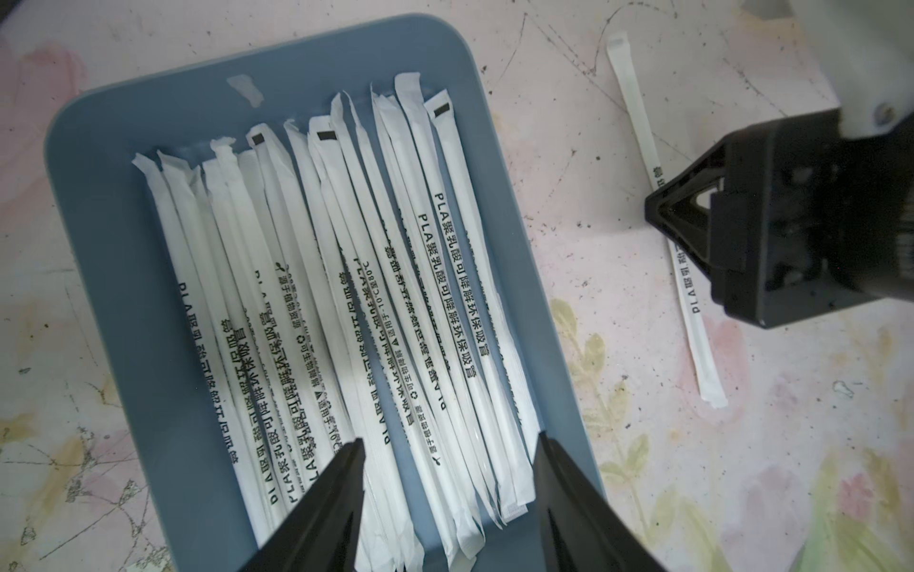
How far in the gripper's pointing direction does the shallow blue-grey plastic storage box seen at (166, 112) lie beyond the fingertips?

About 10.5 centimeters.

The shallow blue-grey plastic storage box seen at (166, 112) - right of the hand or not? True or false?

False.

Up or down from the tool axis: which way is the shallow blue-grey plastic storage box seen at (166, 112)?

Up.

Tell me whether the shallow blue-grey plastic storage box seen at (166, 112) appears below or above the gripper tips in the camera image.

Above.

